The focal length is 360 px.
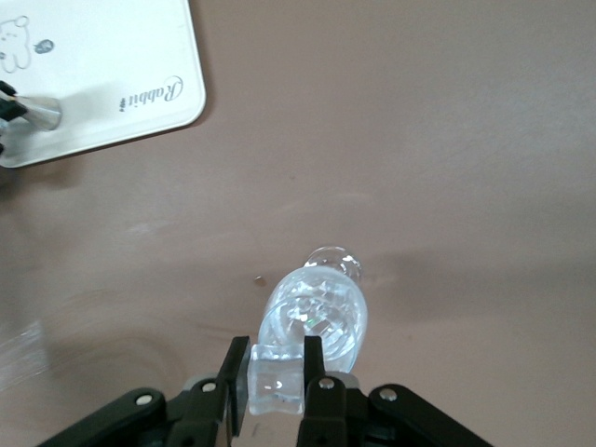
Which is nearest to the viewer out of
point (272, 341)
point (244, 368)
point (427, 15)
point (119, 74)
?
point (244, 368)

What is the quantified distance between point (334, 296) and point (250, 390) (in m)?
0.12

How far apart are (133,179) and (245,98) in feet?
0.58

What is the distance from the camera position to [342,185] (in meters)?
0.41

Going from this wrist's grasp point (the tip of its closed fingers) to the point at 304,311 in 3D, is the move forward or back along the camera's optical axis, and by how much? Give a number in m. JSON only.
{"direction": "forward", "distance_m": 0.083}

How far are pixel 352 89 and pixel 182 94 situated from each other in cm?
20.3

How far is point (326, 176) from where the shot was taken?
413mm

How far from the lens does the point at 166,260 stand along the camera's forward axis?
0.46 metres

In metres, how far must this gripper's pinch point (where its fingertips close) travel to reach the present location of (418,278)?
0.28

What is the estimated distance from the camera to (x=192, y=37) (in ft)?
1.40

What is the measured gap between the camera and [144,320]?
468 millimetres

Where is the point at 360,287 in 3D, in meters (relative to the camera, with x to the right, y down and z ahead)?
(0.070, 0.072, 0.414)

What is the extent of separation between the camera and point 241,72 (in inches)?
16.57

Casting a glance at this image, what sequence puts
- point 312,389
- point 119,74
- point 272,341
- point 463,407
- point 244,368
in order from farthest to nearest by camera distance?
1. point 119,74
2. point 463,407
3. point 272,341
4. point 244,368
5. point 312,389

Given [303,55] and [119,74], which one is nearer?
[303,55]

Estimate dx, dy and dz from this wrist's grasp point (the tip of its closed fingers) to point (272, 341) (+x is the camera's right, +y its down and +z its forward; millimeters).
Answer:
(-7, 16, 72)

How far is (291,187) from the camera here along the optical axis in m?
0.42

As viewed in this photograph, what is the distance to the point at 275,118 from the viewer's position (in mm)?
418

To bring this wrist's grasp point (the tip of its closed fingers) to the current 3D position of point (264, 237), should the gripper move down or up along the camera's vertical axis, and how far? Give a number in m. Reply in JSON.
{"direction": "up", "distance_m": 0.045}

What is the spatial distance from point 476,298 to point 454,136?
7.02 inches

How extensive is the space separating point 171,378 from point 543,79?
554mm

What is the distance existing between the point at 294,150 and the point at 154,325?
28.8 centimetres

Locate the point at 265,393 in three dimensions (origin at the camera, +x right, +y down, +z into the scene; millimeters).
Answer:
(-14, 67, 143)

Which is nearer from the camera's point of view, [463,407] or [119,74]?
[463,407]

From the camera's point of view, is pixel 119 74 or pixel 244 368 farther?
pixel 119 74

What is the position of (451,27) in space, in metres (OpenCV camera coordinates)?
(0.160, -0.209, 0.378)

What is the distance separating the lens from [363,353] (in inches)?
16.56
